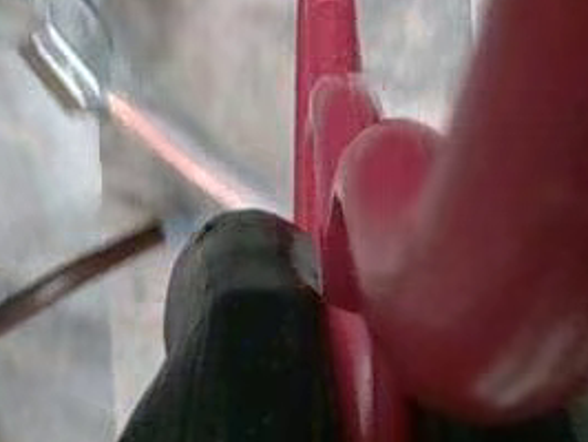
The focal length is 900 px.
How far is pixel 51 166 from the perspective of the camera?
0.73 m

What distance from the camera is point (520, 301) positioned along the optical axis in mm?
68

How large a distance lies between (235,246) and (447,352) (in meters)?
0.03

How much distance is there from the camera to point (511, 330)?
0.226 feet

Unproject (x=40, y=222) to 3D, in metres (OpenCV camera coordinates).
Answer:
(-0.208, 0.001, 0.740)

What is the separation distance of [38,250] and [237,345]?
70.5 cm

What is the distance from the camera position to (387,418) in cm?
7.1

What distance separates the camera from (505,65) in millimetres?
64

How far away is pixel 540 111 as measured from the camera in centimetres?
6.2

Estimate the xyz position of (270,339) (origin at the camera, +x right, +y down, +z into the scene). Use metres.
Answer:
(-0.002, 0.009, 0.070)

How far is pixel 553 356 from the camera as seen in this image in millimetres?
70

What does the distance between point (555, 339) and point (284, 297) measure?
2.1 cm

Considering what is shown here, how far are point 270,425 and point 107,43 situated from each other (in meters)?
0.37

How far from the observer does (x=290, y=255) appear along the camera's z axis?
81mm

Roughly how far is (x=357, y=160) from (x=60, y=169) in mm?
675

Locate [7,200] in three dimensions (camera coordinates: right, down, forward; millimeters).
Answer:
(-239, -18, 750)

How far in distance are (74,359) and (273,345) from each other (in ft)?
2.28

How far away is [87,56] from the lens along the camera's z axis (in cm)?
38.0
